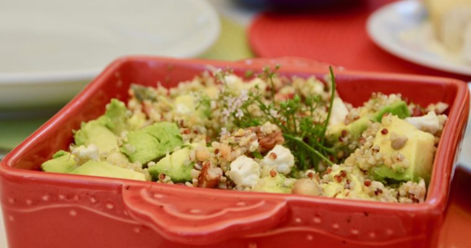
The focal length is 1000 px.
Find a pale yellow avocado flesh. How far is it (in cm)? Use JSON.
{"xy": [107, 171], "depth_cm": 40.6}
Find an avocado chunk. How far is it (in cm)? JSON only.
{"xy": [364, 121], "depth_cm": 45.5}
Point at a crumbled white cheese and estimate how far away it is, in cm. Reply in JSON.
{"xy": [426, 122], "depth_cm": 43.9}
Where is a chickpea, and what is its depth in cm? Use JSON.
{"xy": [305, 187], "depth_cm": 39.2}
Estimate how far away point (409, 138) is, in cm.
42.0
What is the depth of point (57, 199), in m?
0.38
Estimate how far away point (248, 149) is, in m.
0.43
